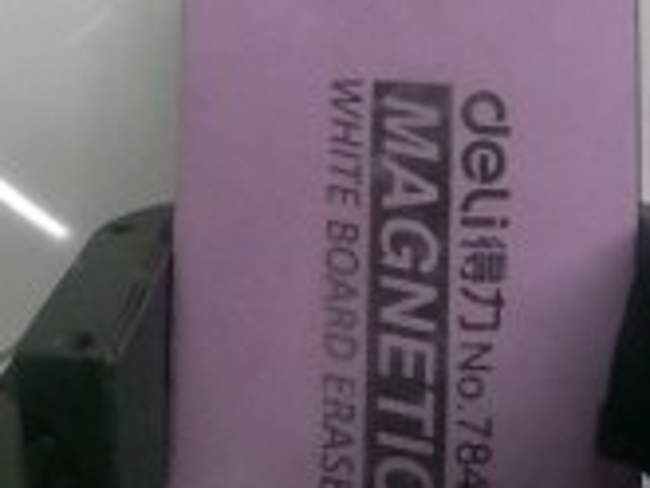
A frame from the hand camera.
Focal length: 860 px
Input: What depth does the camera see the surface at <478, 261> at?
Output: 0.085 meters
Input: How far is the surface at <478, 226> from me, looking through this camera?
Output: 0.085 meters
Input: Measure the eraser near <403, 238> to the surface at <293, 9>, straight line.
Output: 0.025 meters
